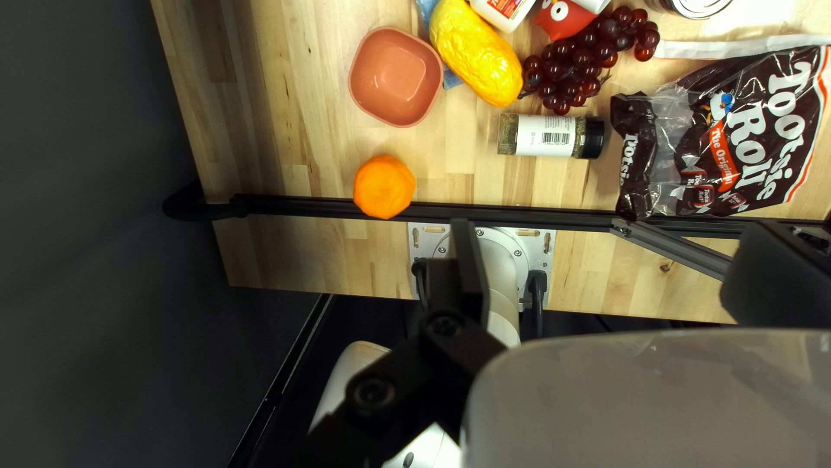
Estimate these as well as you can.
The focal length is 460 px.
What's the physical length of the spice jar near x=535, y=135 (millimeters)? 106 mm
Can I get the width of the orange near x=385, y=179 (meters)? 0.071 m
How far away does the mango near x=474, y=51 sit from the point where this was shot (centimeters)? 43.8 cm
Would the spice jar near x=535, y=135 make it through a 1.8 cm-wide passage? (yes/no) no
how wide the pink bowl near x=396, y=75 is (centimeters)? 9.6 cm
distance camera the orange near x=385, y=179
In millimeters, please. 517 mm
